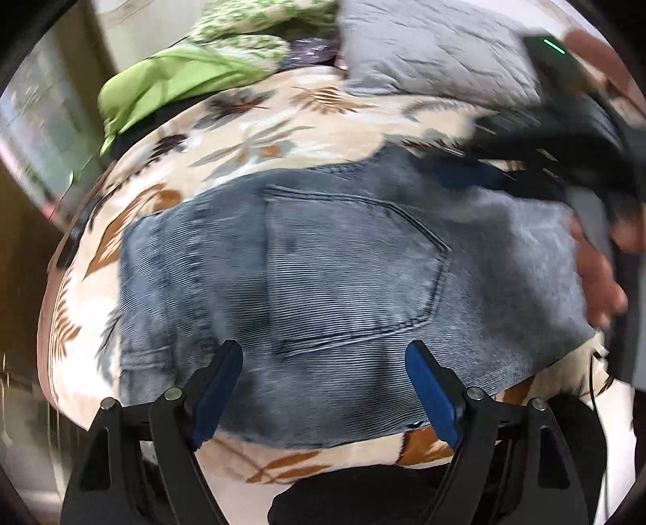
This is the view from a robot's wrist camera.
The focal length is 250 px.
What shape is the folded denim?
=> It is roughly rectangular.
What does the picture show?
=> A folded piece of blue-grey denim lies on a leaf-patterned cloth, with black gripper jaws in front and a hand holding a black device at the right.
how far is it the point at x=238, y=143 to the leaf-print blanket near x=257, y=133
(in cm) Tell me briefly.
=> Going straight from the point at x=238, y=143 to the leaf-print blanket near x=257, y=133 covers 3.2 cm.
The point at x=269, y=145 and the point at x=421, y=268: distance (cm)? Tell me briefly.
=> Measured in 3D, the distance from the point at x=269, y=145 to the point at x=421, y=268 is 24.9 cm.
